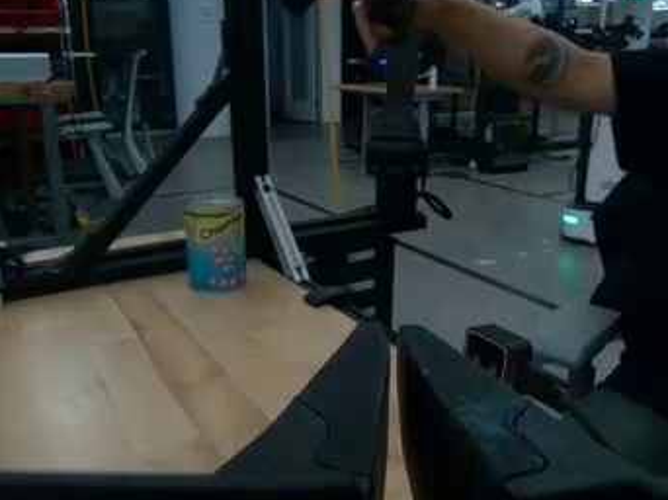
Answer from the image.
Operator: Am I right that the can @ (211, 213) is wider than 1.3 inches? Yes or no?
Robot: Yes.
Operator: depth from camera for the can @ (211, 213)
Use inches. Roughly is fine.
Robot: 27 inches.
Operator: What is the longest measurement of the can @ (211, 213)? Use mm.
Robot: 104 millimeters.
